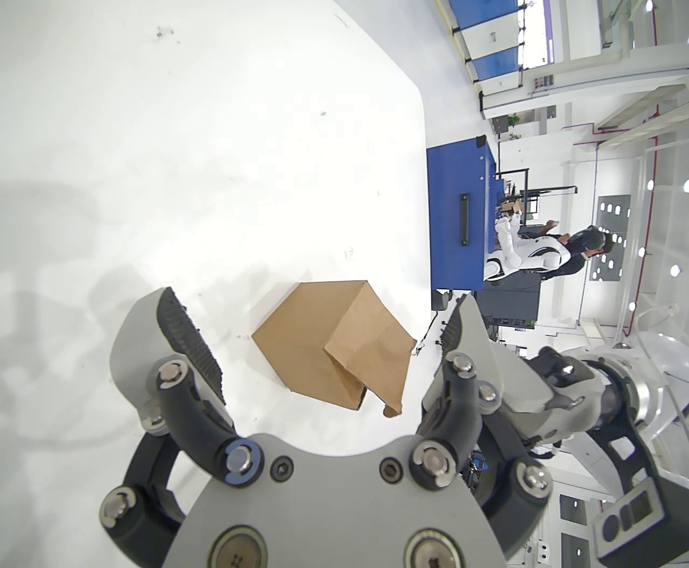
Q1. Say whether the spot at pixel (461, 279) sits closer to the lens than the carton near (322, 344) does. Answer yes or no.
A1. No.

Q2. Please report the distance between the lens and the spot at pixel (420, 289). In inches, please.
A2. The camera is 24.9 in from the spot at pixel (420, 289).

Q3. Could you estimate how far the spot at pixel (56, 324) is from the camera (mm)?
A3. 120 mm from the camera.

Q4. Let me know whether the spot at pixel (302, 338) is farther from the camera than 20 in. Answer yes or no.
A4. No.

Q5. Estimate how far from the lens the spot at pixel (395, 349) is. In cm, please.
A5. Its depth is about 23.0 cm.

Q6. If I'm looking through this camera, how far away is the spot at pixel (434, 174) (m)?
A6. Around 0.672 m.

